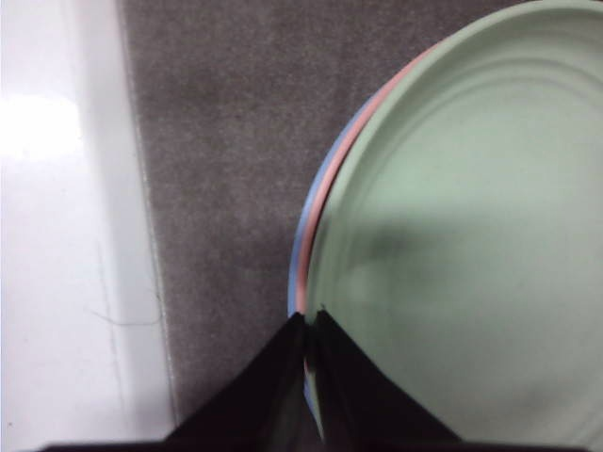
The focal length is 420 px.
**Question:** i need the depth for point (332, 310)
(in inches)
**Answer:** around 5.6 in

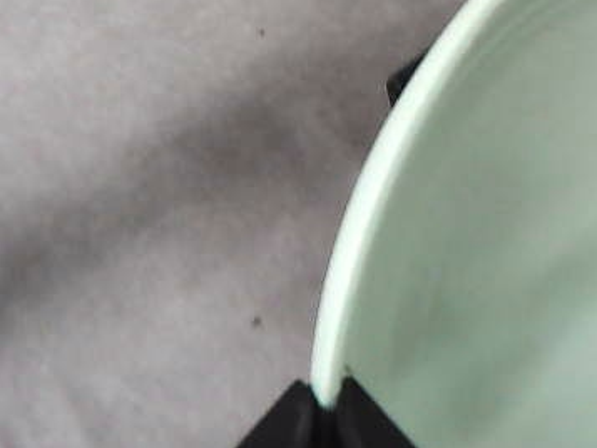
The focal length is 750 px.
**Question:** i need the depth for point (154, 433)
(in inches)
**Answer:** around 14.7 in

